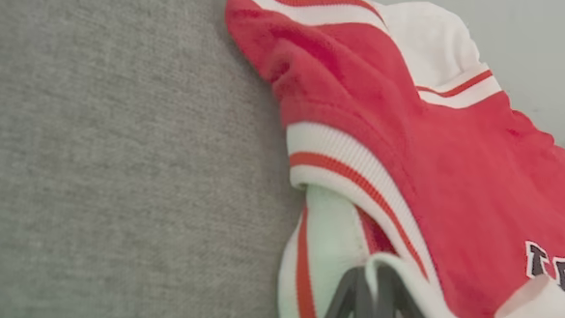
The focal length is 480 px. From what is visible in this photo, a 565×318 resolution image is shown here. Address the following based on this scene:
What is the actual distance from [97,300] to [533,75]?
0.552 metres

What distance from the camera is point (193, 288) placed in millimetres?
105

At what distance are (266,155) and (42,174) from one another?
56 mm

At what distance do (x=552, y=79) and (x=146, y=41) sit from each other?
525 millimetres

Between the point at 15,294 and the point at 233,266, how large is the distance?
4.1cm

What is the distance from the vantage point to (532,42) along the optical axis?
0.485 meters

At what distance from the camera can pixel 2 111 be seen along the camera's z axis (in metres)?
0.112

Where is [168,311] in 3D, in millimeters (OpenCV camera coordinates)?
(-23, 31, 100)

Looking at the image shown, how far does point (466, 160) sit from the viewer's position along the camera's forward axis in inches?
8.41

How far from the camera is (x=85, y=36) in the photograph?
138 mm

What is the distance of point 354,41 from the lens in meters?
0.194

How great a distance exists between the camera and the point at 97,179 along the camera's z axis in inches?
4.39

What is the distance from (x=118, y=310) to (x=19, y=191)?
31mm

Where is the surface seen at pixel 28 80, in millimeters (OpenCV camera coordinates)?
(-56, -17, 120)

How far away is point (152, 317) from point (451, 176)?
14.5 cm

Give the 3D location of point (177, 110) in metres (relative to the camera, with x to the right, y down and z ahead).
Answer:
(-0.027, -0.013, 0.136)

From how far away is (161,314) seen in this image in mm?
99

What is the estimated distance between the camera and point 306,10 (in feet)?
0.644
